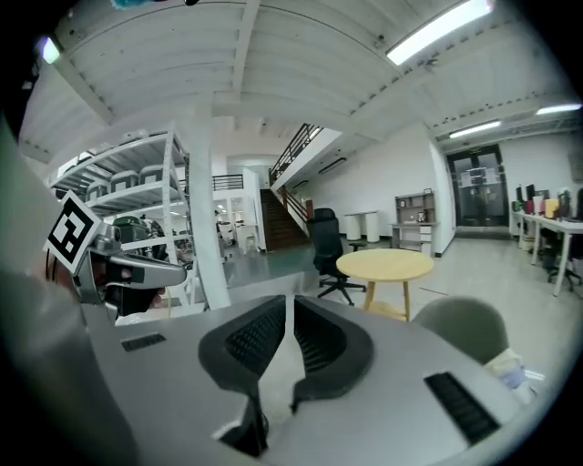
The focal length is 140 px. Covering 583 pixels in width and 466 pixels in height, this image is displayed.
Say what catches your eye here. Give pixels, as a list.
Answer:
- garment (508,369)

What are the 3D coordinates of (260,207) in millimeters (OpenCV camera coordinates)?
(-790, -573, 3433)

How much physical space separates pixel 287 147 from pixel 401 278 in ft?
18.84

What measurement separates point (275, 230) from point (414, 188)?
3.89m

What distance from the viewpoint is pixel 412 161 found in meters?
2.14

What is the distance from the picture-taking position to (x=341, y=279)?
64.42 inches

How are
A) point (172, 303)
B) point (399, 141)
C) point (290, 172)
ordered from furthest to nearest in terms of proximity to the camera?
point (290, 172) > point (399, 141) > point (172, 303)

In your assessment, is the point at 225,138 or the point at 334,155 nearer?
the point at 334,155

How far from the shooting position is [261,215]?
3.44m

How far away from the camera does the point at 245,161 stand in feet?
24.45

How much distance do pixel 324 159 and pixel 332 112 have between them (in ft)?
6.92

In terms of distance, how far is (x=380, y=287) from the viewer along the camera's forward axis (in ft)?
5.19

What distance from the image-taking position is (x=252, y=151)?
6.94m

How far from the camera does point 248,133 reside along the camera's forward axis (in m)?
6.72

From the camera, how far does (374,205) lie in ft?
10.63

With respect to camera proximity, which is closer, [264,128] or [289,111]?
[289,111]

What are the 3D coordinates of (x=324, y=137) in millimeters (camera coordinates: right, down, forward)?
(751, -2119, 2751)

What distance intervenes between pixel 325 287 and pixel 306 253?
106.0 centimetres
